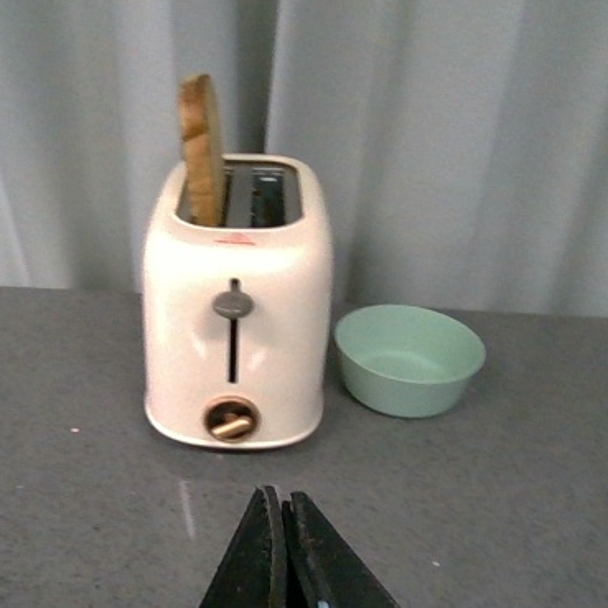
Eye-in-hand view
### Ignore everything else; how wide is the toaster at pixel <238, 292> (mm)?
It's about 123 millimeters across.

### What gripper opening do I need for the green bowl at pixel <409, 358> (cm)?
I'd estimate 11.5 centimeters.

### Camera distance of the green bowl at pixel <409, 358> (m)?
About 0.595 meters from the camera.

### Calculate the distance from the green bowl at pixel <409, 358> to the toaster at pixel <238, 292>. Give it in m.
They're about 0.258 meters apart.

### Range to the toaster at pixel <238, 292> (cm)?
Its depth is about 39.7 centimeters.

